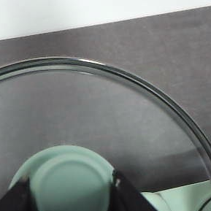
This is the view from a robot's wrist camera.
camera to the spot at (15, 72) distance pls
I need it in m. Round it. 0.16
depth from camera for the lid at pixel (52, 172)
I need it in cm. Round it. 11
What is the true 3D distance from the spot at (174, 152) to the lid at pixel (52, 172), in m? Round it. 0.37
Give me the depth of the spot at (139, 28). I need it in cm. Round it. 61
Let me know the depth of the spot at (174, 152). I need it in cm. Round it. 46
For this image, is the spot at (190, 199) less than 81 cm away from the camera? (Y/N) Y
